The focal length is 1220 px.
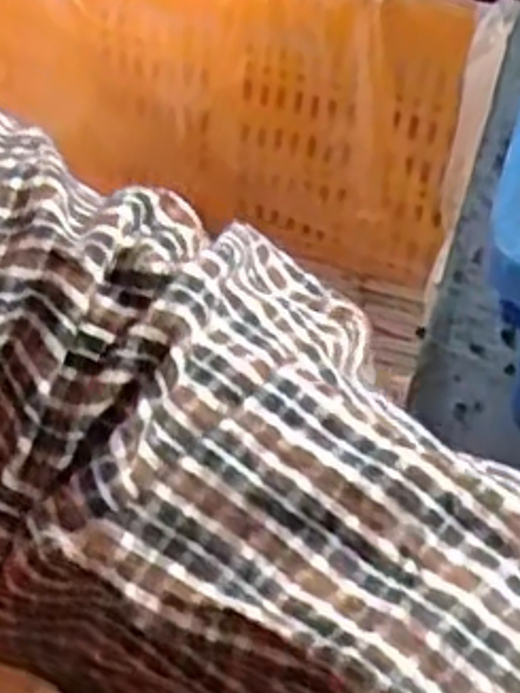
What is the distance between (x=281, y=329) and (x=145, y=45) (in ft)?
1.962

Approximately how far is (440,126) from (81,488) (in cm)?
60.7

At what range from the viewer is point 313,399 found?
23.0cm

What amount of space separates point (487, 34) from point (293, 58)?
0.427 feet

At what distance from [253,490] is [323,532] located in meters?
0.015

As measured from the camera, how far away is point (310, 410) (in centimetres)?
22.9

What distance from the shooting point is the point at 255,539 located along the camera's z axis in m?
0.222

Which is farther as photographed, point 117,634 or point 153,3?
point 153,3

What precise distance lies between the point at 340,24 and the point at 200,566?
595mm

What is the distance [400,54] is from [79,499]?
0.606 metres

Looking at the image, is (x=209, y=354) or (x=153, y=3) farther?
(x=153, y=3)

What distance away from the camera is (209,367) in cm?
24.6

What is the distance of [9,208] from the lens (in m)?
0.257

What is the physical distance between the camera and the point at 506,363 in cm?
36.1

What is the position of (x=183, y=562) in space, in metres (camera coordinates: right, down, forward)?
(-0.013, 0.038, 0.223)

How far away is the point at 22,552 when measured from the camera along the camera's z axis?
0.766ft

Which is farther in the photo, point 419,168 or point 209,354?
point 419,168

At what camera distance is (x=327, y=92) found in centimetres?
78.7

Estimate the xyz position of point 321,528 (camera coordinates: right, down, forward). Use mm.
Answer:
(11, 32, 220)

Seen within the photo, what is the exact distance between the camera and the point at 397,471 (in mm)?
220

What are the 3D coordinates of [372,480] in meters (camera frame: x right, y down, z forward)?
(0.020, 0.024, 0.220)
